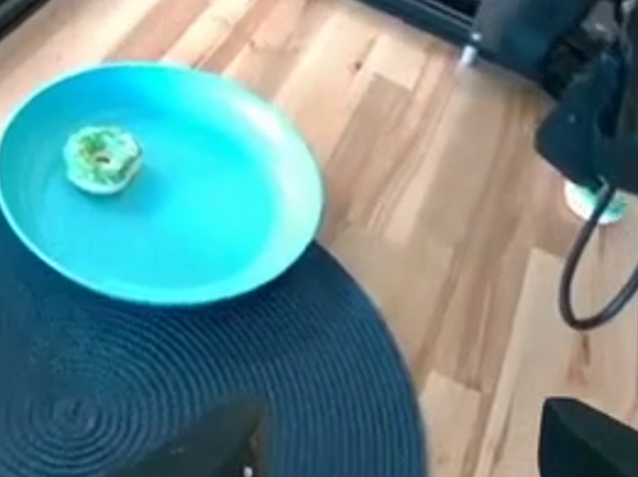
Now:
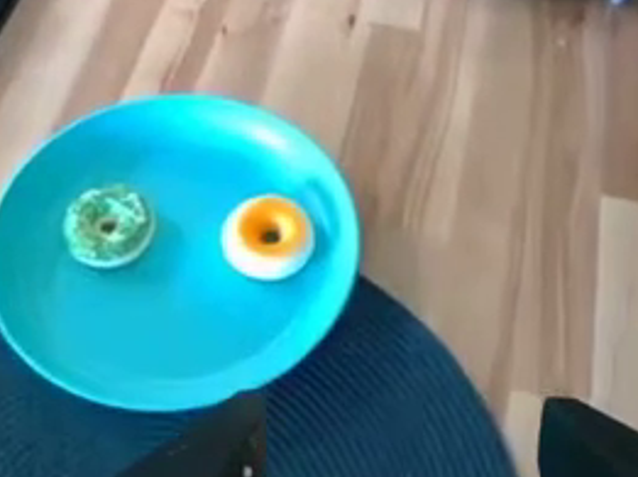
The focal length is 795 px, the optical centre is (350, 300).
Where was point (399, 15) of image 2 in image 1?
[398, 74]
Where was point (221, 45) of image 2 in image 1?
[247, 52]
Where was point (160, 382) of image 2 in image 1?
[137, 284]
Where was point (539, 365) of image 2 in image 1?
[457, 357]
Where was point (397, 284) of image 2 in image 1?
[351, 264]
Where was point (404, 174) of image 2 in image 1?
[376, 189]
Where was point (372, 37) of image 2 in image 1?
[372, 84]
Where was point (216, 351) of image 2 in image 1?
[190, 274]
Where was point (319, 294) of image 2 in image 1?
[277, 248]
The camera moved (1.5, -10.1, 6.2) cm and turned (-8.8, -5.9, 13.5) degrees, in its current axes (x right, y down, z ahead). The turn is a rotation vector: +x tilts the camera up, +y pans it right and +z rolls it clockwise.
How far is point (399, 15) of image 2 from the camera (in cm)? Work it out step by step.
Match in image 1: (398, 74)
Lens distortion: small
Corrected for the turn = (398, 74) rotated by (8.8, 5.9, -13.5) degrees = (413, -82)
Shift in y = -82 - 15 = -97 px
Pixels from centre = -82 - 300 = -382 px
Depth = (focal length * move down - pixels from centre * move ahead) / shift = (795 * (-10.1) - (-382) * 6.2) / (-97) = (-8029.5 - (-2368.4)) / (-97) = -5661.1 / (-97) = 58.4 cm
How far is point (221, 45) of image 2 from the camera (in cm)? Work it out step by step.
Match in image 1: (247, 52)
Lens distortion: small
Corrected for the turn = (247, 52) rotated by (8.8, 5.9, -13.5) degrees = (253, -61)
Shift in y = -61 - 45 = -106 px
Pixels from centre = -61 - 300 = -361 px
Depth = (focal length * move down - pixels from centre * move ahead) / shift = (795 * (-10.1) - (-361) * 6.2) / (-106) = (-8029.5 - (-2238.2)) / (-106) = -5791.3 / (-106) = 54.6 cm
